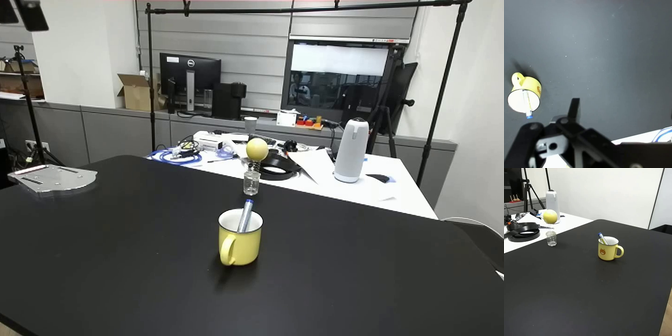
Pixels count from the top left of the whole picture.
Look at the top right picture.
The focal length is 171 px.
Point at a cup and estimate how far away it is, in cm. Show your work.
Location: (531, 85)
Endpoints: (521, 112), (528, 76)
Apparent size = √((528 - 521)² + (112 - 76)²) = 37 px
Physical size ≈ 12.0 cm
Depth = focal length × physical size / apparent size = 171 × 12.0 / 37 = 55.5 cm
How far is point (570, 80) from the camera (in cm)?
61.9
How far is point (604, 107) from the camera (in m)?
0.716
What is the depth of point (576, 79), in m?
0.620
